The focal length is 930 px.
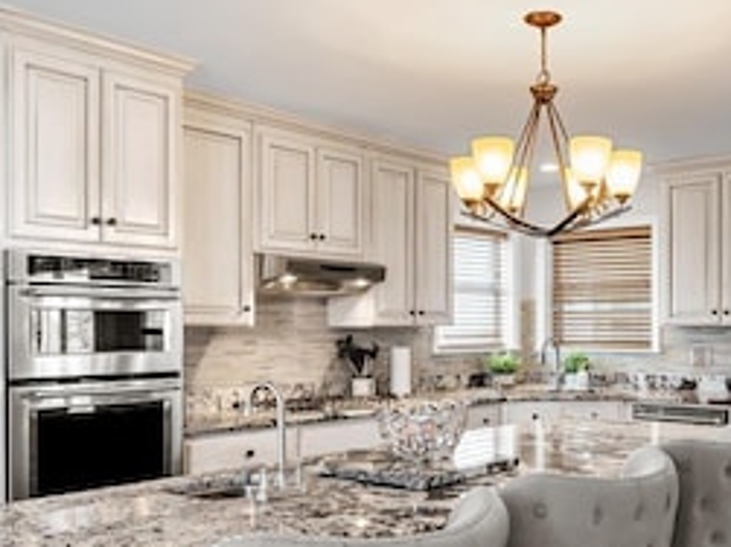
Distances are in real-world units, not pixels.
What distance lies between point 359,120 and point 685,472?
2957 millimetres

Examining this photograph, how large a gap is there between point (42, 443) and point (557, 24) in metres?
2.31

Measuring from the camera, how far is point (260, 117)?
15.3ft

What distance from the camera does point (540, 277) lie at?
6783 mm

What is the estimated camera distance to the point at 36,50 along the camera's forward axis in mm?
3482

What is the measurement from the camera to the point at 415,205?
5.52m

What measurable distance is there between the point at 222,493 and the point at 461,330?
413 centimetres

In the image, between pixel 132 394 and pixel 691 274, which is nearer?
pixel 132 394

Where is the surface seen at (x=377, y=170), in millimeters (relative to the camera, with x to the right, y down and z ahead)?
(81, -567, 5270)

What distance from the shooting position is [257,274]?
15.1 feet

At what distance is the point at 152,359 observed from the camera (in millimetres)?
3733

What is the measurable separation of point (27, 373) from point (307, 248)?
1779 mm

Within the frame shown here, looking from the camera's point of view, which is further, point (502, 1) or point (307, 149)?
point (307, 149)

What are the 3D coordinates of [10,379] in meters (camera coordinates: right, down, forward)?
(-1.20, 0.37, 3.33)

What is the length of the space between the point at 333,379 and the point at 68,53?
8.20 ft

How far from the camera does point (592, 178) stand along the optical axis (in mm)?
3019

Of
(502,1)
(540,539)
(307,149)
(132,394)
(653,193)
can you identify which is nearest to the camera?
(540,539)

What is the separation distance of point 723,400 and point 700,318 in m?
0.57

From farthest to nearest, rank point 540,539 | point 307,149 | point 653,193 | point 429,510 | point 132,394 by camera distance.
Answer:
point 653,193 > point 307,149 > point 132,394 > point 429,510 > point 540,539

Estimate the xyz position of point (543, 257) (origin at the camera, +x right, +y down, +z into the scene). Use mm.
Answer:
(1322, -111, 6797)

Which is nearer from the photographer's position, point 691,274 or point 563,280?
point 691,274

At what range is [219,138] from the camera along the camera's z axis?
4480mm

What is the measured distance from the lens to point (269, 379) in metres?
5.06
